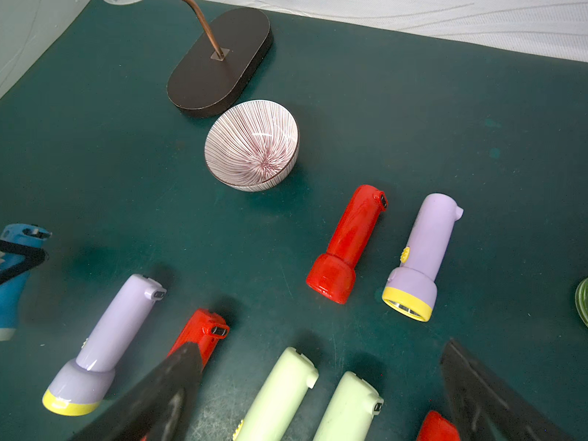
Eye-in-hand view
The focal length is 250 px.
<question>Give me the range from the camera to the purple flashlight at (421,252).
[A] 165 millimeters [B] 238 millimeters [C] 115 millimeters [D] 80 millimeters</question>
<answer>[B] 238 millimeters</answer>
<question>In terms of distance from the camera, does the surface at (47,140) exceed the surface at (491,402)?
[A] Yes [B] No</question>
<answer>[A] Yes</answer>
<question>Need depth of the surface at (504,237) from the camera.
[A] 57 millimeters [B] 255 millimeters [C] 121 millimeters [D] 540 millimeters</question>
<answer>[B] 255 millimeters</answer>
